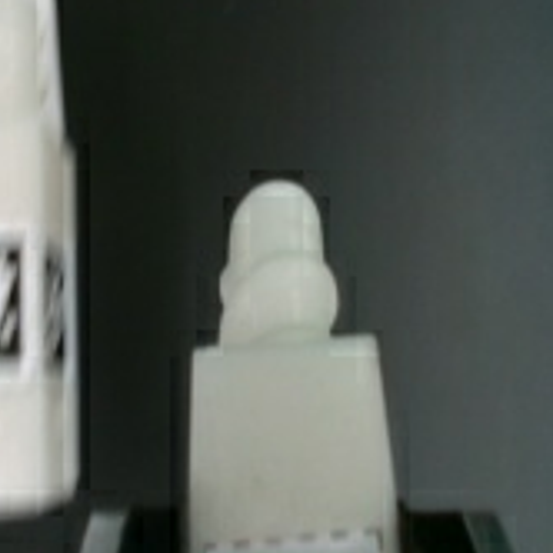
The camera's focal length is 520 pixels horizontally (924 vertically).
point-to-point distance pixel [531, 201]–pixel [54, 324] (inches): 6
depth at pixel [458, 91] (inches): 7
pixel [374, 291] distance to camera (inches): 7
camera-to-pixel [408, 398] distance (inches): 7
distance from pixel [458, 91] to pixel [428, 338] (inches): 2
